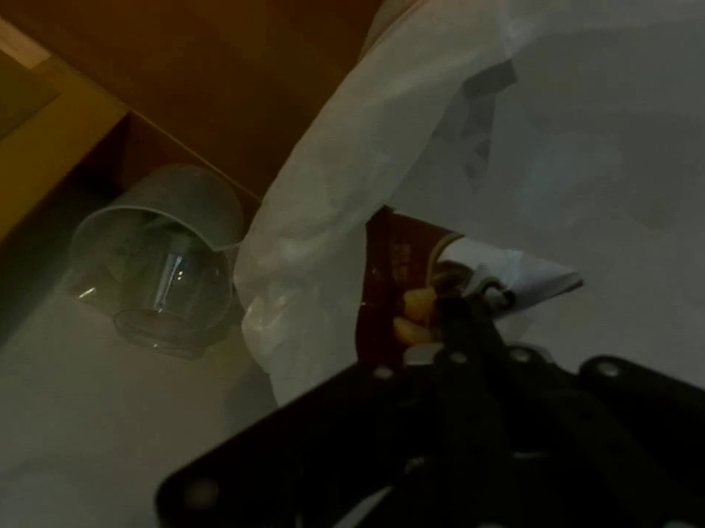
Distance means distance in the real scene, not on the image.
* **measured distance the spot at [160, 86] to the spot at [271, 96]:** 3.9 in.
* **the spot at [1, 70] distance from the spot at [167, 278]:** 8.0 in.
* **the spot at [220, 419] distance from viewpoint:** 20.1 in.
* **the spot at [37, 84] distance from viewpoint:** 17.5 in.
